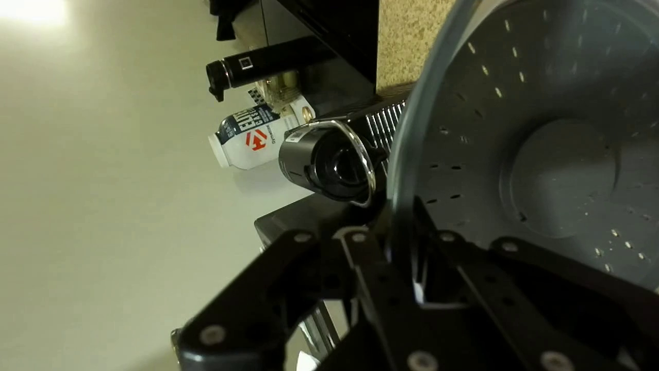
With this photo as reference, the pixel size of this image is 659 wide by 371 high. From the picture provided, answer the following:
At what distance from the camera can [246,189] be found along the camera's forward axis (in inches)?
50.51

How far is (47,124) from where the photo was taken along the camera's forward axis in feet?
4.482

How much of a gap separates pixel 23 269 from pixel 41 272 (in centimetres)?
4.8

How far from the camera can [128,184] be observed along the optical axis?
4.058 feet

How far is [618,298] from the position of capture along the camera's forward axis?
96mm

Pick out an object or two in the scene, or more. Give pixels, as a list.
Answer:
- colander (561, 175)

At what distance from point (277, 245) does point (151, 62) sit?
185.1cm

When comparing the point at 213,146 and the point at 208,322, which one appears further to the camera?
the point at 213,146

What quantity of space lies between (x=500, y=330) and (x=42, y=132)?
1649mm

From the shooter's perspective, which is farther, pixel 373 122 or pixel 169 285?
pixel 169 285

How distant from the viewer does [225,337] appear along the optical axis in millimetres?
84

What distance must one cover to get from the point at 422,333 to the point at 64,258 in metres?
1.247

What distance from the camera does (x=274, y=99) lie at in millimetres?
1104

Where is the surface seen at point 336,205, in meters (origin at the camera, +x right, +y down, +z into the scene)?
(0.010, 0.030, 0.565)

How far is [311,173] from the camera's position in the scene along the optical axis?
18.73 inches

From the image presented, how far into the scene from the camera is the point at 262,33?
1.483 meters

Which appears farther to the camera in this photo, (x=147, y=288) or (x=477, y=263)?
(x=147, y=288)

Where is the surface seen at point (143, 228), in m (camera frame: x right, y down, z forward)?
(-0.560, 0.129, 1.143)
